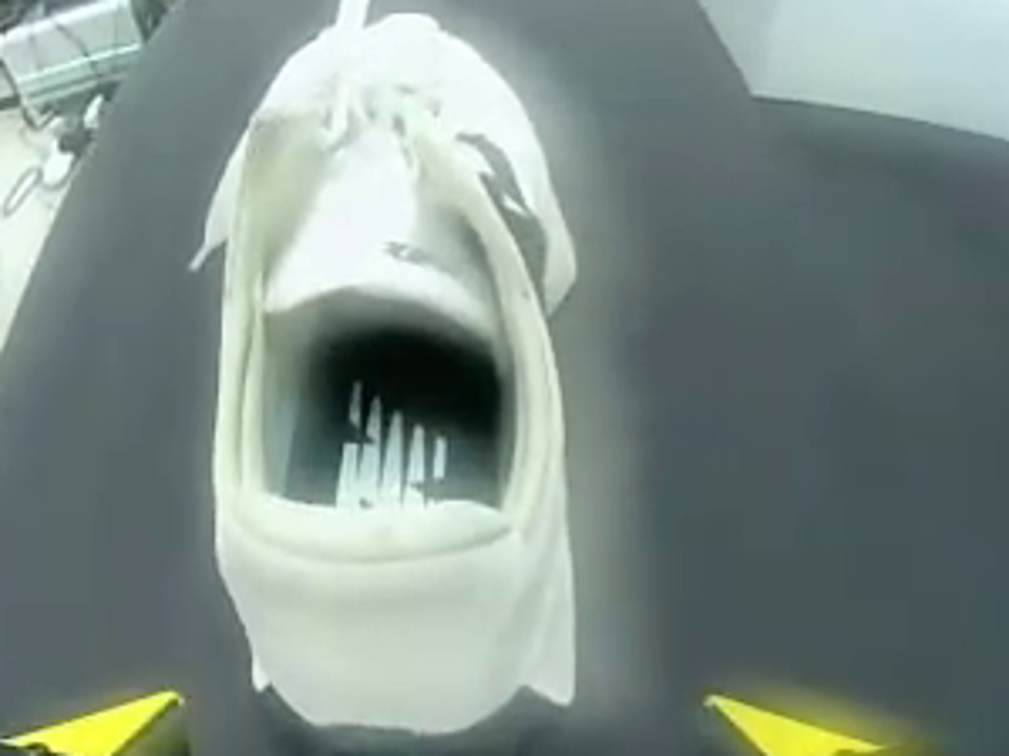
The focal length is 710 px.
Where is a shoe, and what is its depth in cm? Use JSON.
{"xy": [388, 223], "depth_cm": 15.7}
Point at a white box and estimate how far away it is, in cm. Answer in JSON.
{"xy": [913, 8], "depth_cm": 25.0}
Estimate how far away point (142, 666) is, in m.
0.20
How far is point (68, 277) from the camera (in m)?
0.29
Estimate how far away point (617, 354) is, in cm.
24.7
